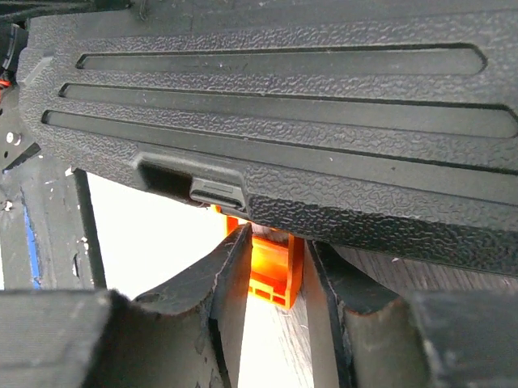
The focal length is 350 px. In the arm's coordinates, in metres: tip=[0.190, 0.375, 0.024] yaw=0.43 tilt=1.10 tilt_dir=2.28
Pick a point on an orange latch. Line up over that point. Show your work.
Orange latch: at (277, 256)
Spot straight below the gripper: (277, 235)
Error right in the image ≈ 0.000 m
Error up in the image ≈ -0.009 m
Image right, in the arm's axes = (cos(yaw), sin(yaw)) = (cos(0.43), sin(0.43)) = (0.909, 0.417)
Image up, in the arm's axes = (-sin(yaw), cos(yaw)) = (-0.417, 0.909)
Move = error right × image right + error up × image up = 0.000 × (0.909, 0.417) + (-0.009) × (-0.417, 0.909) = (0.004, -0.008) m
New position = tip + move = (0.190, 0.375) + (0.004, -0.008) = (0.194, 0.367) m
Length of the move = √(0.004² + (-0.008)²) = 0.009 m
Lined up already (within 0.02 m)? 0.009 < 0.02, so yes
